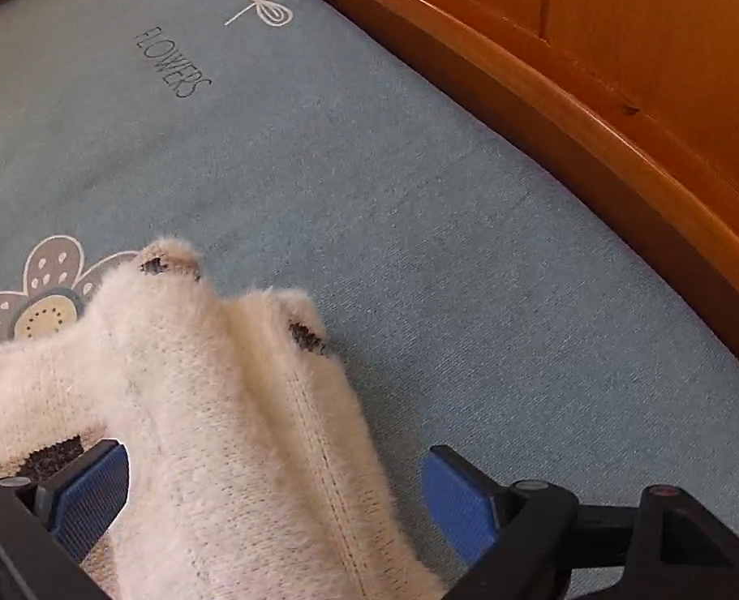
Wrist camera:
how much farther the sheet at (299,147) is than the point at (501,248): 2.3 in
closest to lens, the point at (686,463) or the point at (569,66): the point at (686,463)
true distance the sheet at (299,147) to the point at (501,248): 5.9 in
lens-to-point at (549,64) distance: 11.8 in
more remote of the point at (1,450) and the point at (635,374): the point at (635,374)
